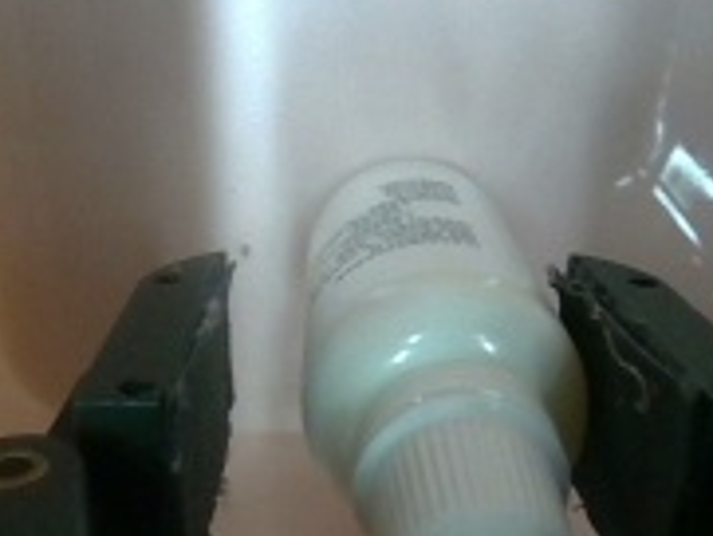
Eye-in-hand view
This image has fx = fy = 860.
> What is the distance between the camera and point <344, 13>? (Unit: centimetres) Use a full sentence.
The camera's distance to point <344, 13> comes out to 12.3 cm.
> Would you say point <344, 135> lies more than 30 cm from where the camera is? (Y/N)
N.
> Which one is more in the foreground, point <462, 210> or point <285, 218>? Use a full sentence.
Of point <285, 218> and point <462, 210>, the one nearer the lens is point <462, 210>.
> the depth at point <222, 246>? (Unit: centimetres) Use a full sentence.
From the viewpoint of this photo, point <222, 246> is 13.8 cm away.
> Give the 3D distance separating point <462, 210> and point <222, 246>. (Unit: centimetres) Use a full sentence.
The real-world distance between point <462, 210> and point <222, 246> is approximately 5.2 cm.
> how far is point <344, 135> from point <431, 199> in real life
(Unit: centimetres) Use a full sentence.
Going straight from point <431, 199> to point <344, 135> covers 3.3 cm.
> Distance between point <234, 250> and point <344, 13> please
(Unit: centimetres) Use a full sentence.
In the real scene, point <234, 250> and point <344, 13> are separated by 4.1 cm, point to point.
